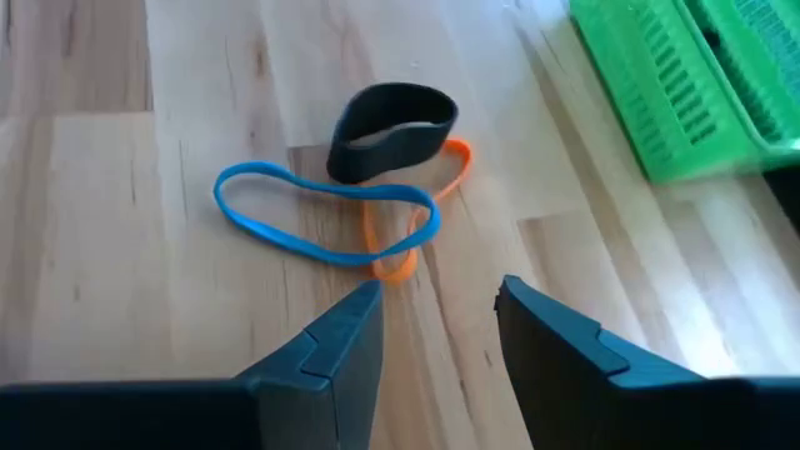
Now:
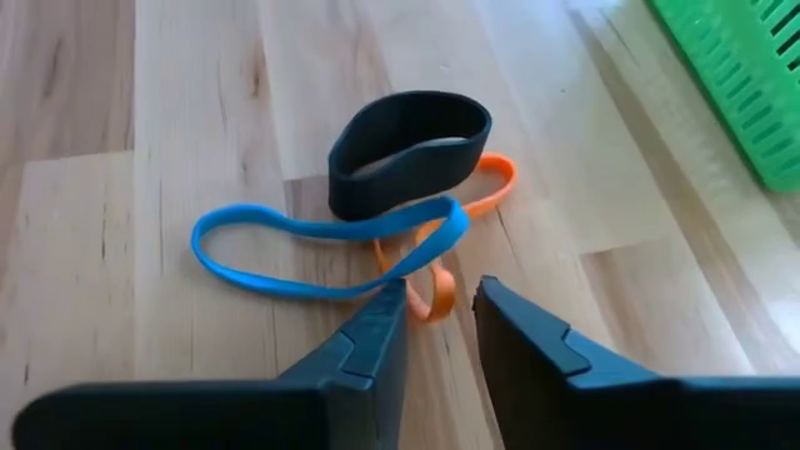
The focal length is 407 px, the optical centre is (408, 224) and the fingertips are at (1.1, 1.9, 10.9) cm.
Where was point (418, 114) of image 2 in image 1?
[400, 101]
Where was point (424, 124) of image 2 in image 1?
[405, 109]
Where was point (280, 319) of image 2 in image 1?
[290, 269]
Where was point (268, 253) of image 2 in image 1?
[276, 205]
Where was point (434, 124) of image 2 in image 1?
[413, 110]
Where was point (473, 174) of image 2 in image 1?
[439, 152]
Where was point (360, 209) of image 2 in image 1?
[353, 174]
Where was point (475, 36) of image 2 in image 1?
[442, 39]
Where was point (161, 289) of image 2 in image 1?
[188, 232]
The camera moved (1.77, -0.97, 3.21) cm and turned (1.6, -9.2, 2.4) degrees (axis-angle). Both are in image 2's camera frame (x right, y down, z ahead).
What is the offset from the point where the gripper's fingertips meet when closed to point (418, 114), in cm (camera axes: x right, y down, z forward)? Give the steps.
Match in image 1: (400, 101)
Lens distortion: small
With the camera's turn undone = (400, 101) rotated by (-1.6, 9.2, -2.4) degrees = (461, 111)
Parallax in x = 461 - 418 = 43 px
Pixels from centre = 461 - 408 = 53 px
Depth = (focal length × move right - pixels from centre × move ahead) / parallax = (407 × 1.77 - 53 × 3.21) / 43 = (720.39 - 170.13) / 43 = 550.26 / 43 = 12.8 cm
Right of the camera = (x - centre x) × depth / focal length = (418 - 408) × 12.8 / 407 = 0.3 cm
Down from the camera = (y - centre y) × depth / focal length = (114 - 224) × 12.8 / 407 = -3.5 cm
Offset = (right, down, depth) - fingertips = (0.3, -3.5, 12.8) - (1.1, 1.9, 10.9) = (-0.8, -5.4, 1.9) cm
Between the fingers? no
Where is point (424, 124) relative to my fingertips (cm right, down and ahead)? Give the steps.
Match in image 1: (405, 109)
Lens distortion: small
With the camera's turn undone = (405, 109) rotated by (-1.6, 9.2, -2.4) degrees = (466, 119)
Parallax in x = 466 - 424 = 42 px
Pixels from centre = 466 - 408 = 58 px
Depth = (focal length × move right - pixels from centre × move ahead) / parallax = (407 × 1.77 - 58 × 3.21) / 42 = (720.39 - 186.18) / 42 = 534.21 / 42 = 12.7 cm
Right of the camera = (x - centre x) × depth / focal length = (424 - 408) × 12.7 / 407 = 0.5 cm
Down from the camera = (y - centre y) × depth / focal length = (124 - 224) × 12.7 / 407 = -3.1 cm
Offset = (right, down, depth) - fingertips = (0.5, -3.1, 12.7) - (1.1, 1.9, 10.9) = (-0.6, -5.0, 1.8) cm
Between the fingers? no
